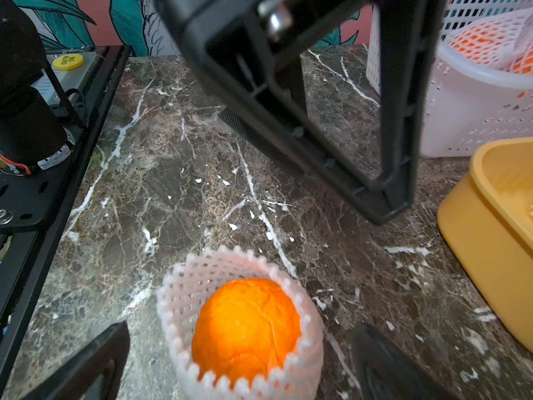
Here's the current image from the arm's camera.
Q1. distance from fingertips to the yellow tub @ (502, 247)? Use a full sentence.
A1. From the end effector fingertips to the yellow tub it is 7.5 inches.

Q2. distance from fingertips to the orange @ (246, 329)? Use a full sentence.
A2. From the end effector fingertips to the orange @ (246, 329) it is 0.6 inches.

